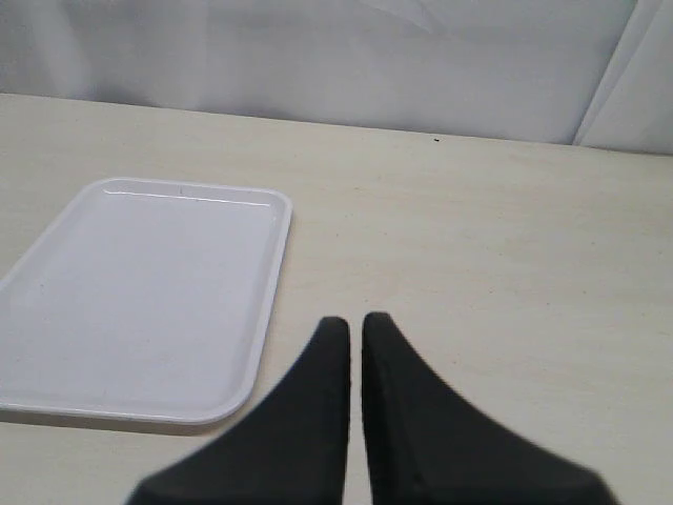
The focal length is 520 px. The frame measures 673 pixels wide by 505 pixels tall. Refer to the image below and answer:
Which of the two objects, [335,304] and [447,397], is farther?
[335,304]

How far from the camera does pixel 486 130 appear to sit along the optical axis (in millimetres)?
694

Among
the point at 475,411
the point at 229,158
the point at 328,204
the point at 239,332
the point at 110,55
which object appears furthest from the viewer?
the point at 110,55

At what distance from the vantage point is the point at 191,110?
72.3cm

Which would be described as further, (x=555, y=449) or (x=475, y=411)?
(x=555, y=449)

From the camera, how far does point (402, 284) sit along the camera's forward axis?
44.0cm

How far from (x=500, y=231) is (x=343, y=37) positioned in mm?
311

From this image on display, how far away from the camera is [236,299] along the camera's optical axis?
410 mm

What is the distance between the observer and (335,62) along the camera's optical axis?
661mm

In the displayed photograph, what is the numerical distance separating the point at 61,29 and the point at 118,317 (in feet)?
1.552

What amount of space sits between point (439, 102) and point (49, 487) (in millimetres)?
578

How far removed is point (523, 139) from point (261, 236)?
407mm

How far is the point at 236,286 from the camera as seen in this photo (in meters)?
0.422

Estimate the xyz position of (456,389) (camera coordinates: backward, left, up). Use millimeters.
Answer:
(-354, -83, -107)

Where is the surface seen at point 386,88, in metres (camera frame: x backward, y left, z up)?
(-0.673, -0.066, 0.186)

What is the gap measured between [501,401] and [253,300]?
19.5 centimetres

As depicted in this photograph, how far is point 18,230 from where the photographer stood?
1.525 feet

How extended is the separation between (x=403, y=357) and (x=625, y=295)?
42.9 cm

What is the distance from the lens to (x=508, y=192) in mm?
583

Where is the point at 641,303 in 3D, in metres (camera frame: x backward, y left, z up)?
(-0.442, -0.259, -0.060)

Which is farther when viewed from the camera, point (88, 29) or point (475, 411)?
point (88, 29)

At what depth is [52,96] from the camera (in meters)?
0.729

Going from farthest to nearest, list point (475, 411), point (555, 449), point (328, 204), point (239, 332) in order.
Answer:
point (328, 204) → point (239, 332) → point (555, 449) → point (475, 411)
